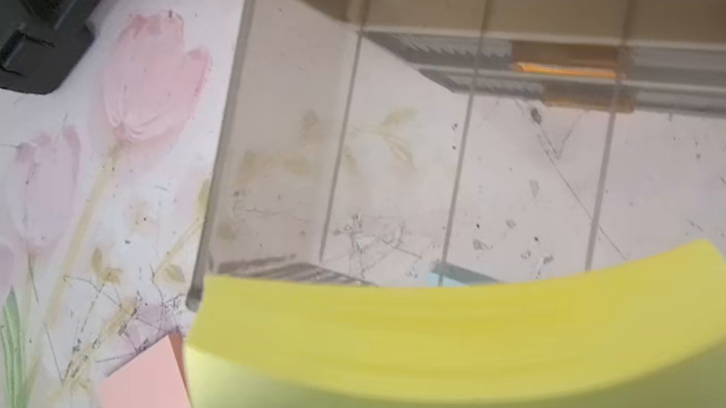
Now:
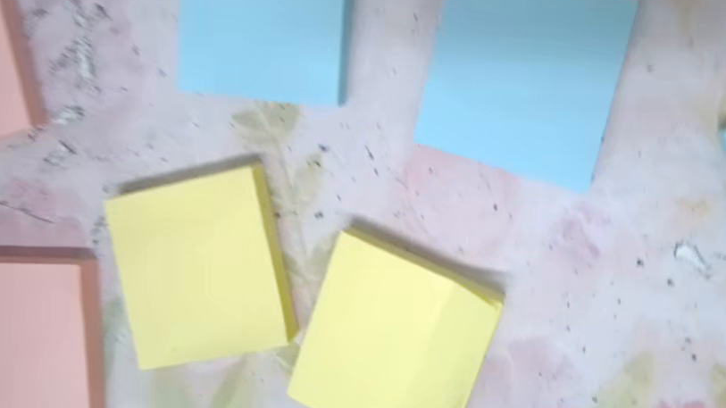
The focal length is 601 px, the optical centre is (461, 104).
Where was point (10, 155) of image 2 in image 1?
hidden
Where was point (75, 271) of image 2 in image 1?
out of view
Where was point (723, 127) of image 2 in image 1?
out of view
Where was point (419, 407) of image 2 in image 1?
out of view
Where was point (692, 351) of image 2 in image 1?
out of view
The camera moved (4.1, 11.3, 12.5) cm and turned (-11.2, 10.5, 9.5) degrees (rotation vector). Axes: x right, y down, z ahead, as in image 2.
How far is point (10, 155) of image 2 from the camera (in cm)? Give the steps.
Same point in image 1: hidden, so can't triangulate
Depth ≈ 29.8 cm
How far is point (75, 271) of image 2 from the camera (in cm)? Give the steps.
Same point in image 1: out of view, so can't triangulate
Depth ≈ 28.4 cm
